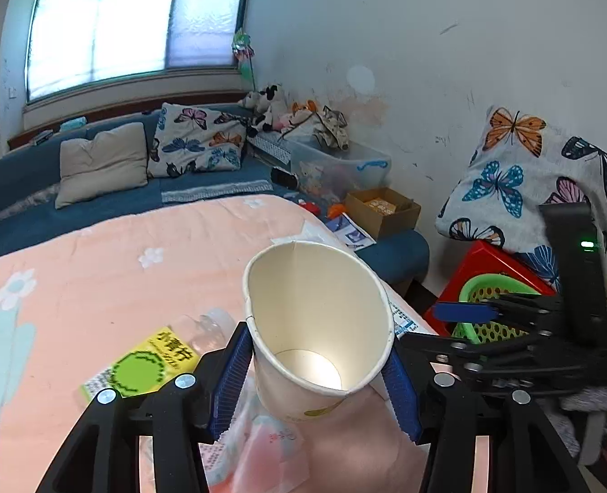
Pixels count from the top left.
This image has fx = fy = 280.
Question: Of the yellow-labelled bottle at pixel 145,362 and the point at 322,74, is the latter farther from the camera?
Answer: Yes

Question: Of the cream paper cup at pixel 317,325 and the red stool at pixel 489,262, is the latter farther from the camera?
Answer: Yes

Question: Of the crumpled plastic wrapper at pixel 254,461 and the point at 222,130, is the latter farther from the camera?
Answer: Yes

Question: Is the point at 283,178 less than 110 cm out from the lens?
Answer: No

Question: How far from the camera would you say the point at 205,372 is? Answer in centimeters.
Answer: 8.1 cm

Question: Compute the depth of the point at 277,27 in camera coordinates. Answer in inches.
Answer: 63.2 in

